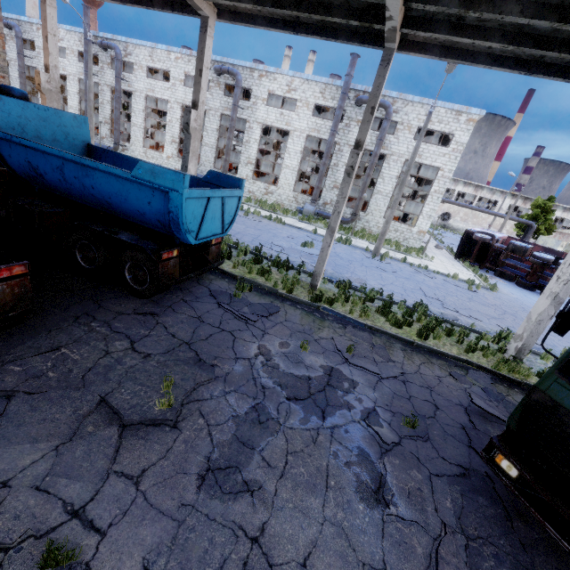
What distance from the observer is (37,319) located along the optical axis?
564 cm

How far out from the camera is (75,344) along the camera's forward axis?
5.27m

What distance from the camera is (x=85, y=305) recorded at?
643 centimetres

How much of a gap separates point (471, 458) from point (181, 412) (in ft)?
17.1

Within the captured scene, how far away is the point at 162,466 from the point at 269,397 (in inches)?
80.9

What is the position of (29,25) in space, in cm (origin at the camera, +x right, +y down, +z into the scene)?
(-2810, -2859, 3139)

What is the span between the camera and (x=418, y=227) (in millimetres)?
25547

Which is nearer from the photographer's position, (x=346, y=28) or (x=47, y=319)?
(x=47, y=319)

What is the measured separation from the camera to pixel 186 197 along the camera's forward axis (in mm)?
5992

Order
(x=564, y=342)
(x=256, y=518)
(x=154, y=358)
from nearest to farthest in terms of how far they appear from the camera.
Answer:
(x=256, y=518)
(x=154, y=358)
(x=564, y=342)

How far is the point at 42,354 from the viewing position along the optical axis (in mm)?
4891

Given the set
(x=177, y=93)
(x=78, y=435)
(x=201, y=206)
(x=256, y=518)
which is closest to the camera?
(x=256, y=518)

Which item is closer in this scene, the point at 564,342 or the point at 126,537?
the point at 126,537

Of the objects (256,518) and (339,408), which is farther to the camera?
(339,408)

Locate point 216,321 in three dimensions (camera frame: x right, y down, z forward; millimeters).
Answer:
(-1716, 909, 7180)

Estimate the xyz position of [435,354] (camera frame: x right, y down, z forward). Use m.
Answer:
(4.51, 2.06, 8.51)

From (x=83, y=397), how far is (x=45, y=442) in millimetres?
695

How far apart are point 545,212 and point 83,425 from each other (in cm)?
5615

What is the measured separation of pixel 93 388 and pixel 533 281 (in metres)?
27.9

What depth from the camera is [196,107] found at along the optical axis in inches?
400

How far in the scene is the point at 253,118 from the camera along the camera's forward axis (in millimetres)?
27094

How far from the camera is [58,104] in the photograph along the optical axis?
481 inches

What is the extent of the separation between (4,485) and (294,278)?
8.48m
